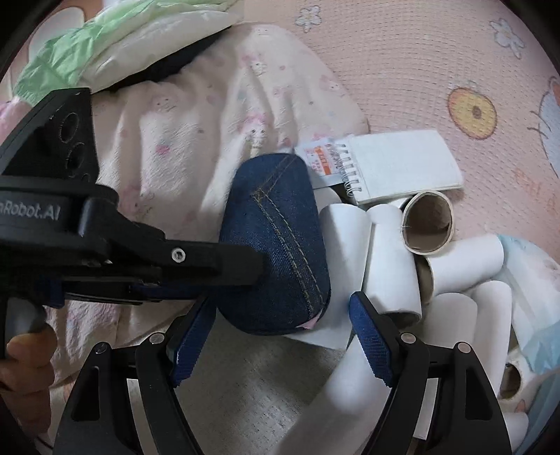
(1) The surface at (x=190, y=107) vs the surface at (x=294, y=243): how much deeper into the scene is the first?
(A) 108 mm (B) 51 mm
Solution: (B) 51 mm
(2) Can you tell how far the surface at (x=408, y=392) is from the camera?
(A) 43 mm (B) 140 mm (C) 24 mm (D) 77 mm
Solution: (A) 43 mm
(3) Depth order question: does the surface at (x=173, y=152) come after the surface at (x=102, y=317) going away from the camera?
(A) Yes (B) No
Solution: (A) Yes
